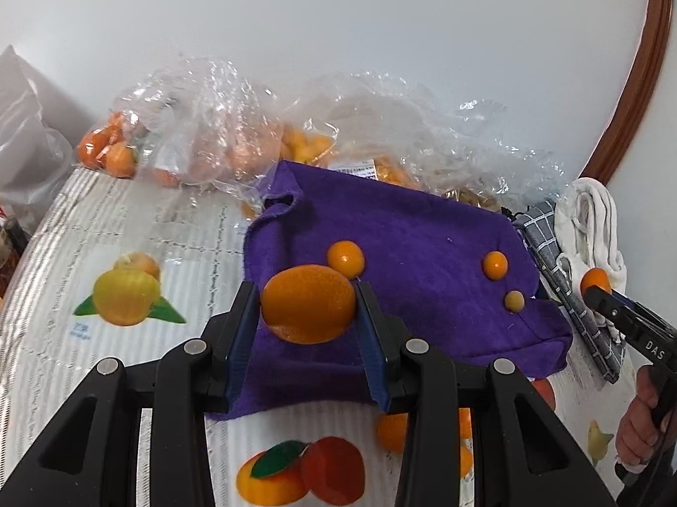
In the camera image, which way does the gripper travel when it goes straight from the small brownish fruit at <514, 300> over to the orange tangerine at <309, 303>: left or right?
left

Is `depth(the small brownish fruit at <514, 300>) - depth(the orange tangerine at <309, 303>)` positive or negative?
positive

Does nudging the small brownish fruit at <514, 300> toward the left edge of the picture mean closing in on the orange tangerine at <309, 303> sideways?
yes

